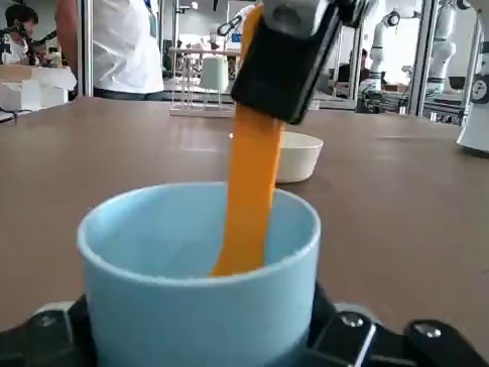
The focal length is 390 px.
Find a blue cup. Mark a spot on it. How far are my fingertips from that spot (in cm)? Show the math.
Where the fingertips would meet: at (212, 273), depth: about 15.6 cm
Blue cup: at (197, 322), depth: about 8.5 cm
Ahead = object depth - fingertip depth = 8.5 - 15.6 = -7.1 cm
Right of the fingertips: about 0.0 cm
Down from the fingertips: about -1.2 cm
Distance = sqrt(ahead^2 + right^2 + down^2) = sqrt((-7.1)^2 + 0.0^2 + (-1.2)^2) = 7.2 cm
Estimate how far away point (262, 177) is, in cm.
13.0
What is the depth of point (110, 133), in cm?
73.0
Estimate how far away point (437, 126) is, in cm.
111.4
